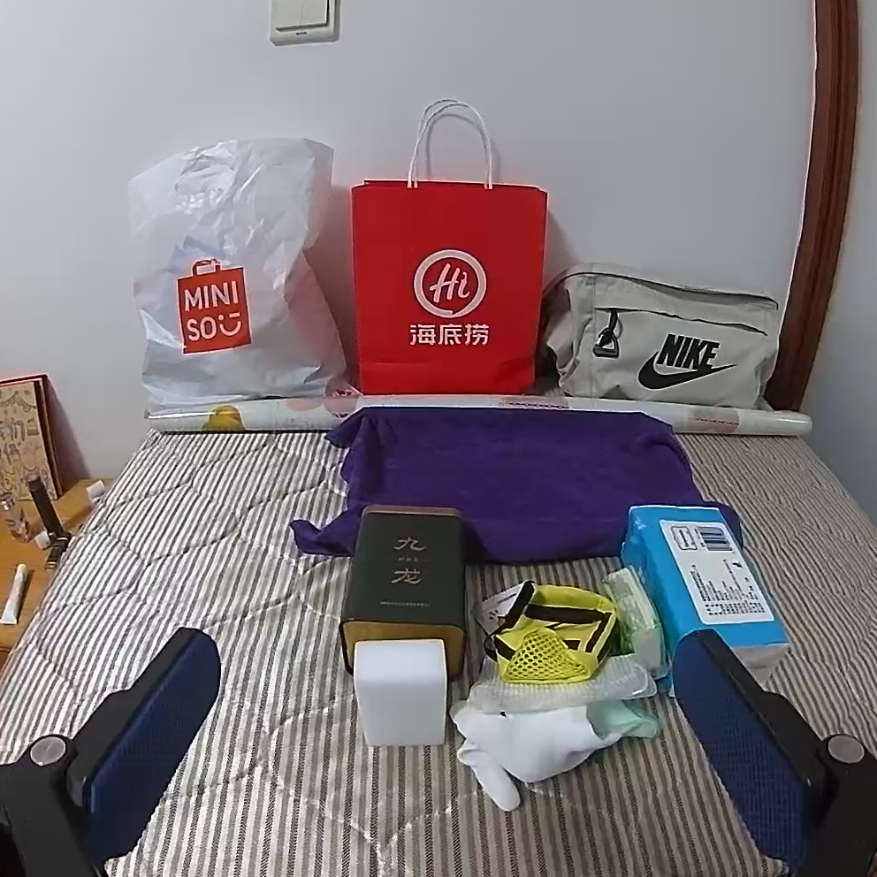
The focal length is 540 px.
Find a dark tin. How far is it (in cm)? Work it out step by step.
Pixel: (404, 571)
Endpoints: (347, 586), (466, 592)
Apparent size = √((466 - 347)² + (592 - 586)²) = 119 px
Physical size ≈ 7.9 cm
Distance from the camera = focal length · physical size / apparent size = 540 · 7.9 / 119 = 35.8 cm
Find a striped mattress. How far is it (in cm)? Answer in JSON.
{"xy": [246, 791], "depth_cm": 27.9}
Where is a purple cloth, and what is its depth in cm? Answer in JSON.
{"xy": [509, 473], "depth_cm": 56.4}
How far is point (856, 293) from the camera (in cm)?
64.6
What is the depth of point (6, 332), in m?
0.666
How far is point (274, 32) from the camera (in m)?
0.499
